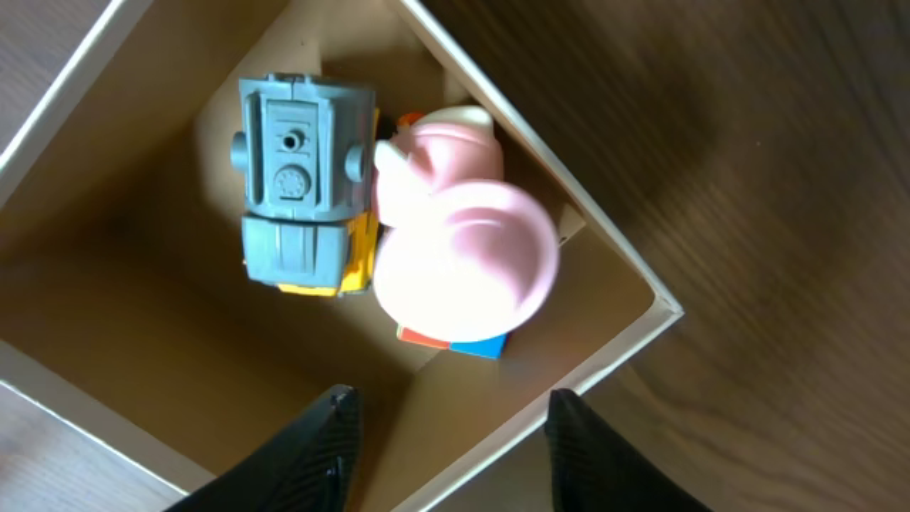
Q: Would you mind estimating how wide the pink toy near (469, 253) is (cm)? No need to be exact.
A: The pink toy near (469, 253) measures 7 cm across.
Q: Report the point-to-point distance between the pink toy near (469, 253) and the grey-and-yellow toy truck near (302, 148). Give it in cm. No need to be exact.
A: Measured in 3D, the distance from the pink toy near (469, 253) to the grey-and-yellow toy truck near (302, 148) is 7 cm.
